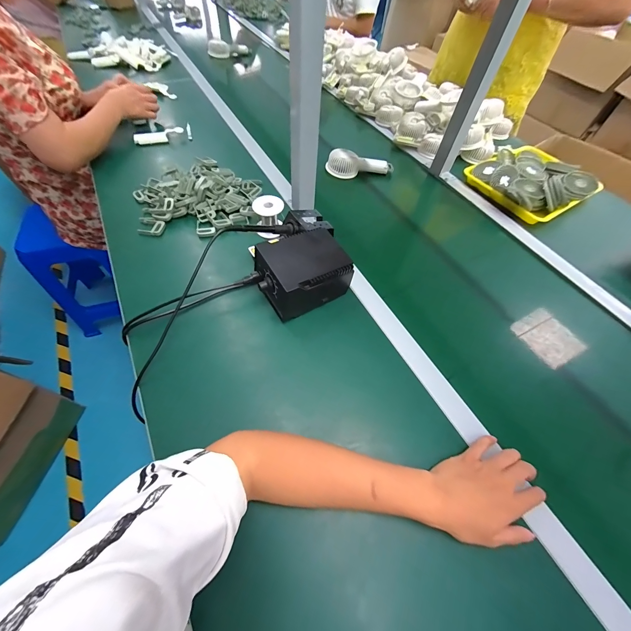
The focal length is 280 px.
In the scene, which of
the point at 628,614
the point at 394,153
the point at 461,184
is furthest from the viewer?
the point at 394,153

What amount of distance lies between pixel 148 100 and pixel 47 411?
1.018 meters

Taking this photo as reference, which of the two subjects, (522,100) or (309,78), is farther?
(522,100)

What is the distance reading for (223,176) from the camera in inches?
26.35

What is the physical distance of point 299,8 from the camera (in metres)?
0.377

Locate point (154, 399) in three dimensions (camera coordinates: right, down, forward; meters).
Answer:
(-0.258, 0.134, 0.446)

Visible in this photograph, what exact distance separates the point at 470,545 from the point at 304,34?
2.317ft

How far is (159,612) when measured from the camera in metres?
0.204

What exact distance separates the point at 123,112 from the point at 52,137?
193mm

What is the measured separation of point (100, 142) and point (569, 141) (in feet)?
5.863

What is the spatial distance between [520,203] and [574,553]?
2.241 feet

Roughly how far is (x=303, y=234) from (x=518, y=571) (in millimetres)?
543

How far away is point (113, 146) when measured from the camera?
2.448ft

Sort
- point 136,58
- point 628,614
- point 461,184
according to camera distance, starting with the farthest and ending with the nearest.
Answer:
point 136,58 > point 461,184 > point 628,614

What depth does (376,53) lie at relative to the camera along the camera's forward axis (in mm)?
1050

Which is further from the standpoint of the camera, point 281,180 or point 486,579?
point 281,180

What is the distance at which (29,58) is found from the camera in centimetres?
58.5

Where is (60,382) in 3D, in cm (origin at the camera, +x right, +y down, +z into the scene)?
(-102.1, 26.8, 111.3)

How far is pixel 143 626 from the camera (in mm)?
190

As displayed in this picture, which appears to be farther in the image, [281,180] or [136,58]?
[136,58]

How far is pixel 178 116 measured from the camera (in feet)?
3.105

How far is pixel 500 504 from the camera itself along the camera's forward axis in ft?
1.089

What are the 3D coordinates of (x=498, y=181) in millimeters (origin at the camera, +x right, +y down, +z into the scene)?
(473, -347, 721)
